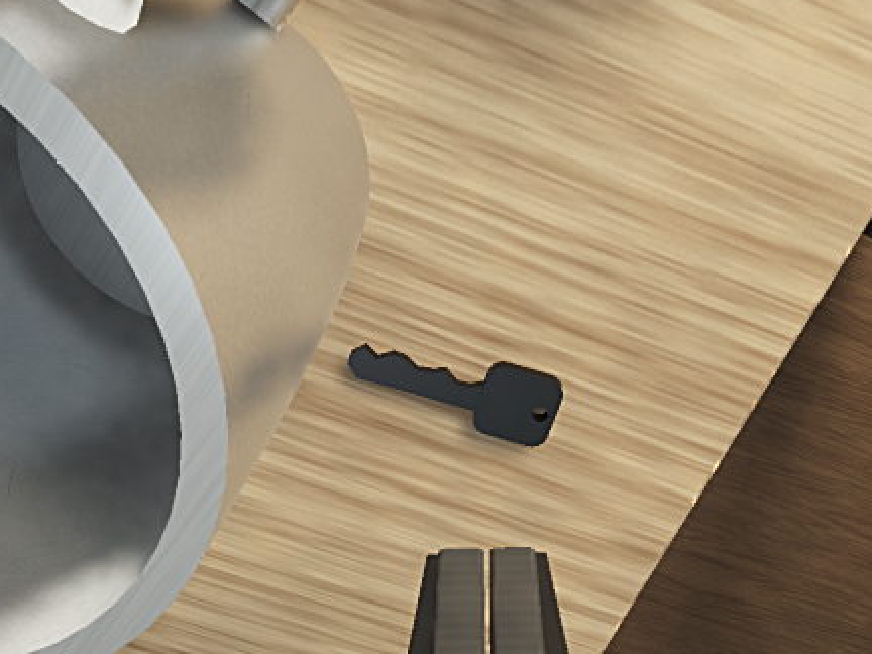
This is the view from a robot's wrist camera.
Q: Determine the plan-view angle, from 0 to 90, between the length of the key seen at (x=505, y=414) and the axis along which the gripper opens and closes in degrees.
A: 17 degrees
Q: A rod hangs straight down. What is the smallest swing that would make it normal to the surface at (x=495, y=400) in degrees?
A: 0 degrees
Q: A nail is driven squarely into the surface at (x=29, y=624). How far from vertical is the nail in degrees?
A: 90 degrees
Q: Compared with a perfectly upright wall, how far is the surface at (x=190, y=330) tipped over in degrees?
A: 90 degrees
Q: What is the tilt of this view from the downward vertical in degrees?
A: 26 degrees
